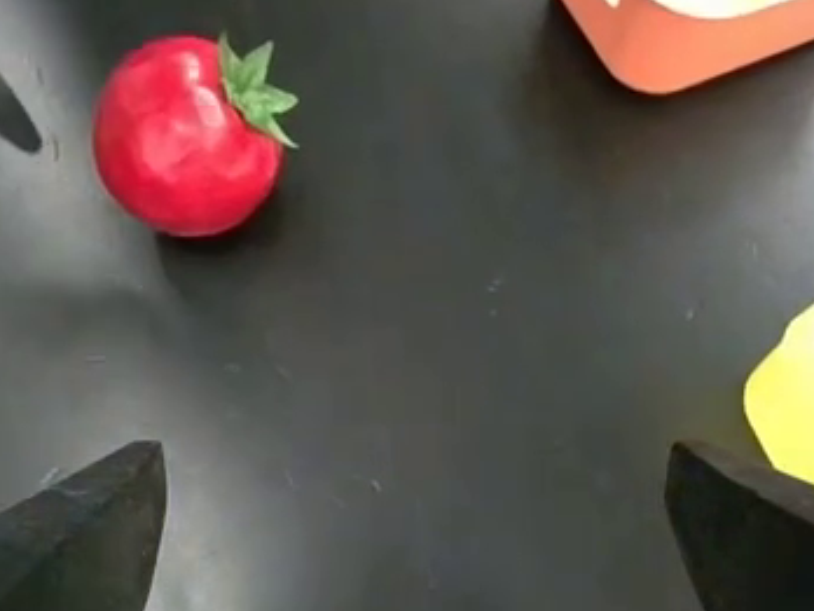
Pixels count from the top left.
### distance camera the glossy red tomato
Measure in centimeters. Answer in a sentence.
The camera is 24.9 centimeters from the glossy red tomato.

### will need to grip the glossy red tomato, how wide is it
Measure in centimeters. Answer in a sentence.
I'd say 6.6 centimeters.

